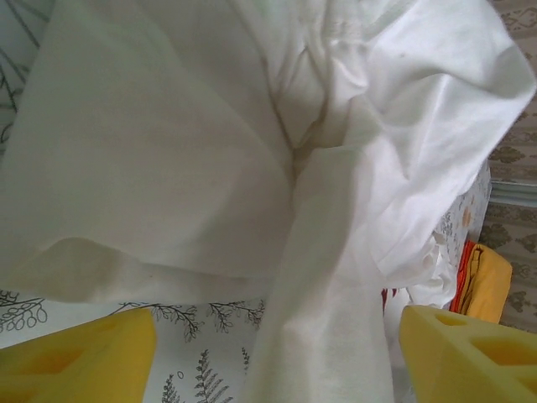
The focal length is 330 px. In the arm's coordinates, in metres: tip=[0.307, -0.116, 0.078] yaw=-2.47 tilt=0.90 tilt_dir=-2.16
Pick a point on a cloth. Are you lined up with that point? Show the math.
Cloth: pixel (398, 96)
Going straight down, the gripper lands at: (277, 321)
Gap right in the image ≈ 0.123 m
Gap up in the image ≈ 0.071 m
Image right, in the arm's axes = (cos(yaw), sin(yaw)) = (cos(-2.47), sin(-2.47)) = (-0.783, -0.622)
Image up, in the arm's axes = (-sin(yaw), cos(yaw)) = (0.622, -0.783)
Move = gap right * image right + gap up * image up = 0.123 * (-0.783, -0.622) + 0.071 * (0.622, -0.783) = (-0.052, -0.132) m
Target = tip + move = (0.307, -0.116) + (-0.052, -0.132) = (0.255, -0.248) m
Distance to move = sqrt((-0.052)^2 + (-0.132)^2) = 0.142 m
Lined up (within 0.02 m)? 0.142 >= 0.02, so no
